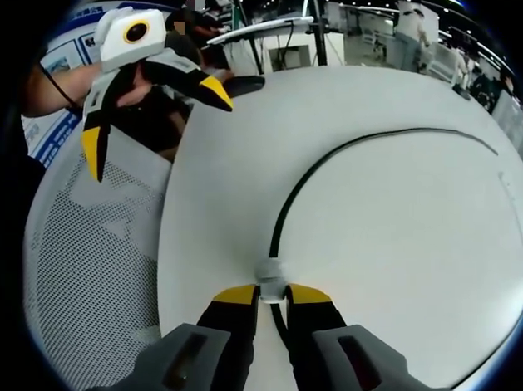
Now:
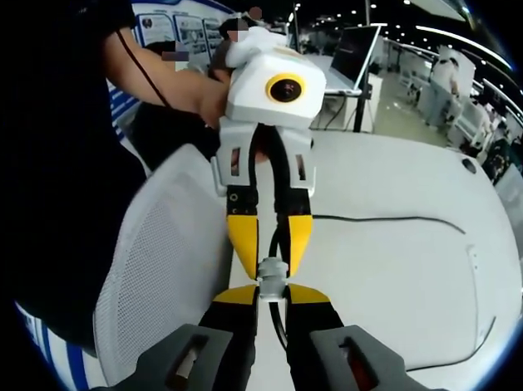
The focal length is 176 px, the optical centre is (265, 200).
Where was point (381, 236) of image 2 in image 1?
[398, 169]
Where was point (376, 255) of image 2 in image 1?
[402, 202]
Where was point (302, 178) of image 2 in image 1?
moved
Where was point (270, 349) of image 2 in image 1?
out of view
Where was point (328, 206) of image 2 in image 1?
[296, 141]
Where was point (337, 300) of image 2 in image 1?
[352, 308]
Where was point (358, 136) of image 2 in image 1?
[324, 69]
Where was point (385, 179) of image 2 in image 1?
[373, 101]
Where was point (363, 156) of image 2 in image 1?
[335, 83]
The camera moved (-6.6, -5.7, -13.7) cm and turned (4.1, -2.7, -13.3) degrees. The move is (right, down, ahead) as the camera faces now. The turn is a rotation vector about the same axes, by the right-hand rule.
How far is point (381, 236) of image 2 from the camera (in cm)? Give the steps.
Same point in image 1: (398, 169)
Lens distortion: too large to triangulate
Depth by eye ≈ 28.3 cm
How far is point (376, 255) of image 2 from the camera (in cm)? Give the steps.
Same point in image 1: (402, 202)
Lens distortion: too large to triangulate
Depth by eye ≈ 26.3 cm
